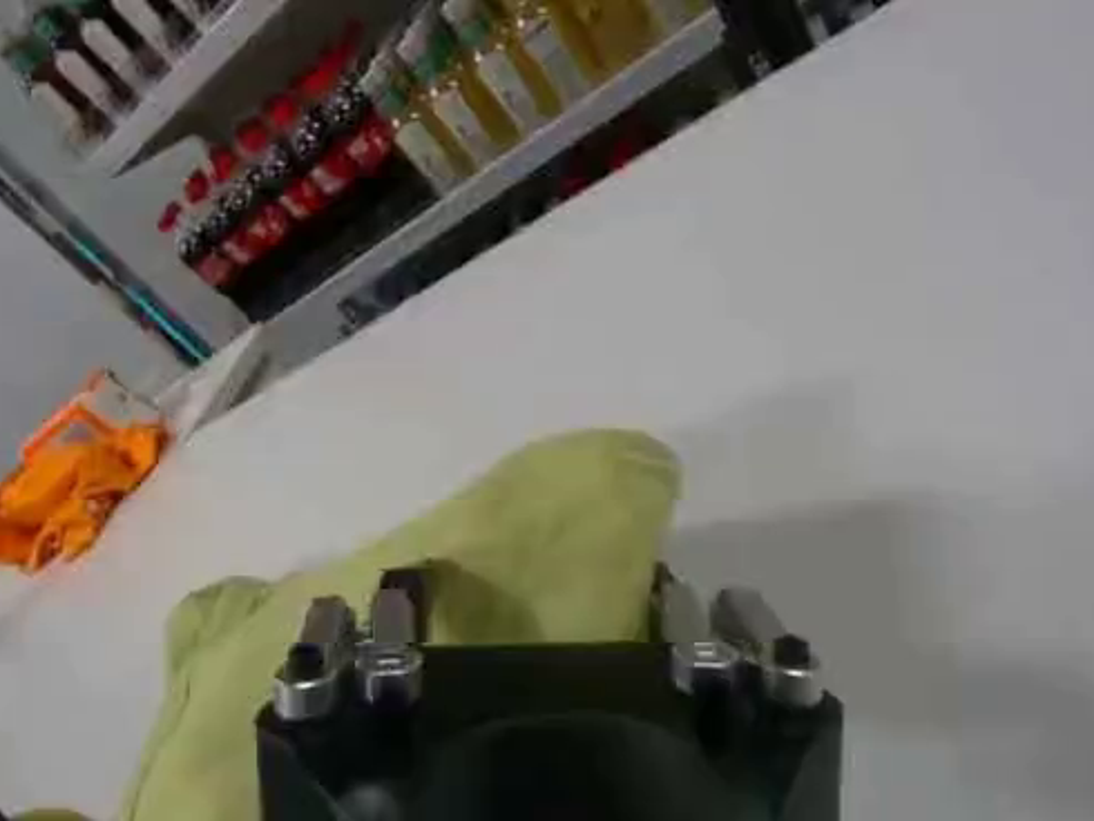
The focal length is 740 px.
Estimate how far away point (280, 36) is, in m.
1.231
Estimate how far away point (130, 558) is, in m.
0.600
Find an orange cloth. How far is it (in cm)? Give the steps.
Pixel: (63, 491)
Edges: (0, 560), (134, 426)
Span in pixels = √((134 − 0)² + (560 − 426)²) = 190 px
True span ≈ 20.9 cm
Distance from the camera = focal length × true span ÷ span in pixels = 740 × 20.9 ÷ 190 = 81.4 cm
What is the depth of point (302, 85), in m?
1.054
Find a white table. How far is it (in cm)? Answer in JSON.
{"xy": [900, 335], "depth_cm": 23.9}
